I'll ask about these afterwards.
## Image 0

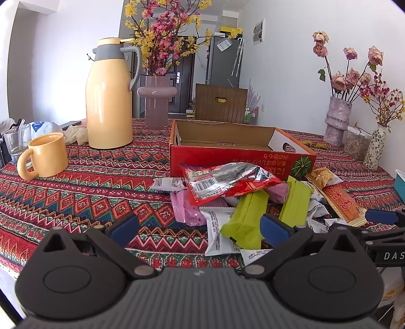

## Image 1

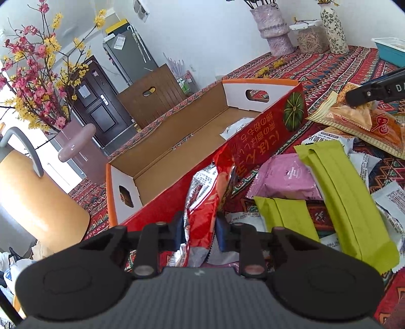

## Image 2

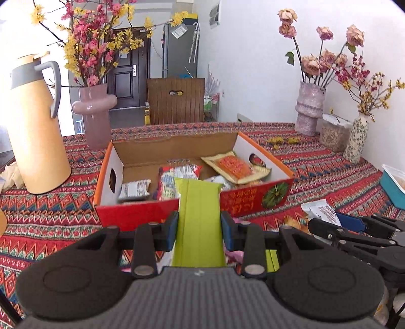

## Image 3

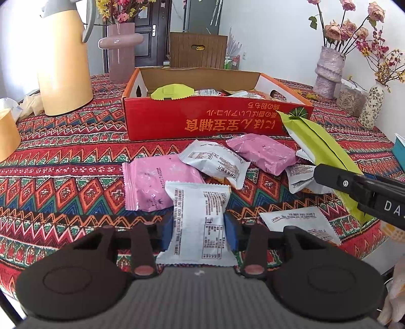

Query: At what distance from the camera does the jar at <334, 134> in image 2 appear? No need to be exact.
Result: About 59 centimeters
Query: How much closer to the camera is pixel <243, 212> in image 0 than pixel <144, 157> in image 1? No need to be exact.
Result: 17 centimeters
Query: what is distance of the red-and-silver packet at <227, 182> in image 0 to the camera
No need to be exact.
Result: About 26 centimeters
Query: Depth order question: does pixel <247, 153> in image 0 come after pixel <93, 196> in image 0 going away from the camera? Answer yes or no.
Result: Yes
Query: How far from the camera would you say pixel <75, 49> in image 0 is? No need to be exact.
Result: About 204 centimeters
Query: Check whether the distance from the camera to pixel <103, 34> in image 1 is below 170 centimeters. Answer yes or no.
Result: No
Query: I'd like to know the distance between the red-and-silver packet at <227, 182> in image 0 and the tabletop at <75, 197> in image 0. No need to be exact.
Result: About 26 centimeters
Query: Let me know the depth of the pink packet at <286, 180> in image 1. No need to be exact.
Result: About 19 centimeters
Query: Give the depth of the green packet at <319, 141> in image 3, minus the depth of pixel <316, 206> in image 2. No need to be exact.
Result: -5 centimeters
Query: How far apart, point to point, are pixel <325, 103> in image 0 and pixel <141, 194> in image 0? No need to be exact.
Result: About 125 centimeters
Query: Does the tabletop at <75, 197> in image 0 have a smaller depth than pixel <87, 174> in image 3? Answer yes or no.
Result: No
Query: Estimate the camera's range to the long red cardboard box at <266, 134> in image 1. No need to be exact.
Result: About 23 centimeters
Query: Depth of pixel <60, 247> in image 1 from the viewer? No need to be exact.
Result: About 30 centimeters
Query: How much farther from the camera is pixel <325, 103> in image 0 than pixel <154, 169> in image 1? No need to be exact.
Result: 60 centimeters
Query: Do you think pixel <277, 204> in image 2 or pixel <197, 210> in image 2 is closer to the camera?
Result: Pixel <197, 210> in image 2
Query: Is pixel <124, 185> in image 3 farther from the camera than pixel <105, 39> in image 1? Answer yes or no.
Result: No
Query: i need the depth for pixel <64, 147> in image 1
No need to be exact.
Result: About 43 centimeters
